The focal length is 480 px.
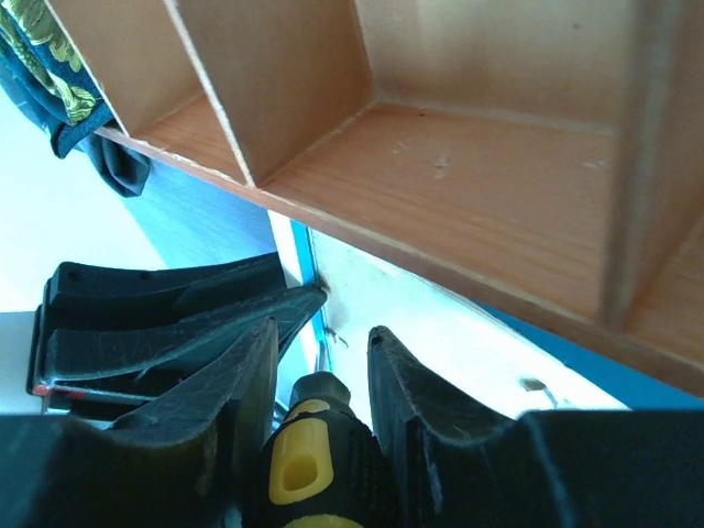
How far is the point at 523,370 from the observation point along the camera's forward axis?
160mm

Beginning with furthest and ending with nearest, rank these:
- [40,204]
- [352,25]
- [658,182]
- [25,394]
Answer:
1. [40,204]
2. [25,394]
3. [352,25]
4. [658,182]

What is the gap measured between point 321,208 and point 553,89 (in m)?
0.052

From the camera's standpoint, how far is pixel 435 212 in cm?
9.0

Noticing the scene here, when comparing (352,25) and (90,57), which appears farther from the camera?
(90,57)

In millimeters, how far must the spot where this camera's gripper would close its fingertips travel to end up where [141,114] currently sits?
100

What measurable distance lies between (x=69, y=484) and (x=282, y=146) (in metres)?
0.092

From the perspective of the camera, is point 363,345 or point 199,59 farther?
point 363,345

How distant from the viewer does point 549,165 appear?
0.091m

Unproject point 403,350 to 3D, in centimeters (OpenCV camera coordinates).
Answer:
(1.2, 2.0, 11.3)

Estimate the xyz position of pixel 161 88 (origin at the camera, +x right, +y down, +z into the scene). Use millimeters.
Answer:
(-68, -63, 167)

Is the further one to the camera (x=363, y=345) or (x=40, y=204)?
(x=40, y=204)

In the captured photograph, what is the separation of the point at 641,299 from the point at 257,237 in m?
0.251

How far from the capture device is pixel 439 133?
0.362 ft

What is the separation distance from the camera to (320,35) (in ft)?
0.362

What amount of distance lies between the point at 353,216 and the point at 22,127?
608 mm

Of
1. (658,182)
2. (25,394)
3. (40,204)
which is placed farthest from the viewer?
(40,204)

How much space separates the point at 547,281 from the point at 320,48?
76mm

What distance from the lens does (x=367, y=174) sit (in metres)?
0.106

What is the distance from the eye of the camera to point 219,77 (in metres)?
0.097

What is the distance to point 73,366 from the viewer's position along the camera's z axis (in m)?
0.187

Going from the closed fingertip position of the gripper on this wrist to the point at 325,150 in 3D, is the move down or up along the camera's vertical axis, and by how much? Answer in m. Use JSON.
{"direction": "up", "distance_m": 0.048}

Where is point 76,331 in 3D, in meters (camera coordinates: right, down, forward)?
(-0.119, 0.029, 0.199)

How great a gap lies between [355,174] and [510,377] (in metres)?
0.102

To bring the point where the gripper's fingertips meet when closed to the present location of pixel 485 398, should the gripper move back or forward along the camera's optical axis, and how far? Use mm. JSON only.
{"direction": "forward", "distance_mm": 42}

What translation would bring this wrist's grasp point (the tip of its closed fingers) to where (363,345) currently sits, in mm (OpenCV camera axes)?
(15, 23, 99)

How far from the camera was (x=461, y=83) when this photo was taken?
10.9 centimetres
